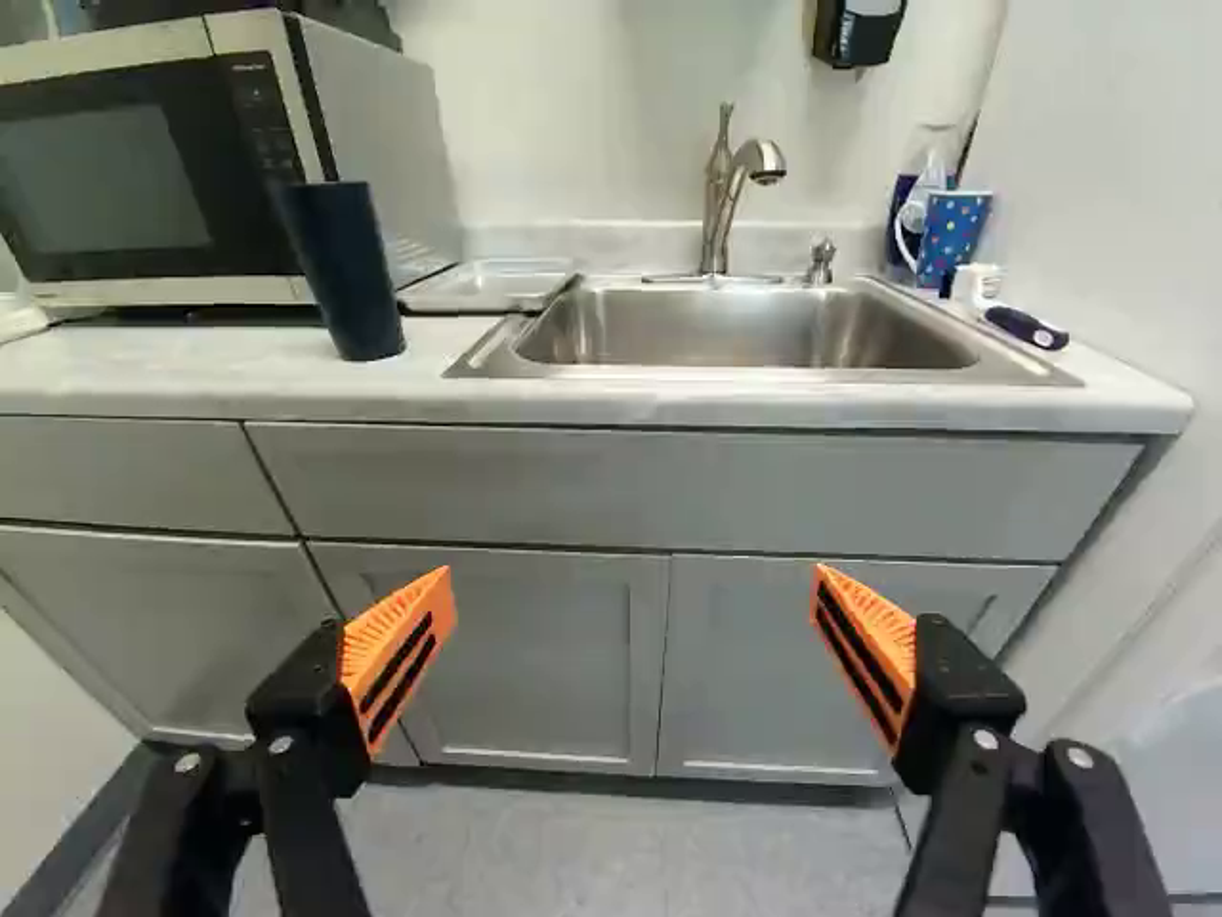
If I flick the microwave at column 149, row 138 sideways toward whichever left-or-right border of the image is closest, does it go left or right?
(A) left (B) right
A
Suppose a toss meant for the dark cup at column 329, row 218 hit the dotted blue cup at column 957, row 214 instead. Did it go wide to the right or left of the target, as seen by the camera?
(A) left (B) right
B
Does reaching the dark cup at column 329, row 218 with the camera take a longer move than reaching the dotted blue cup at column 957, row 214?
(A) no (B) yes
A
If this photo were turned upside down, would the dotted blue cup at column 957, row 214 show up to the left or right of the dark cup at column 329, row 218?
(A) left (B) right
A
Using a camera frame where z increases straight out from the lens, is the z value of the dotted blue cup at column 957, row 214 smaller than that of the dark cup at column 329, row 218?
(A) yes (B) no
B
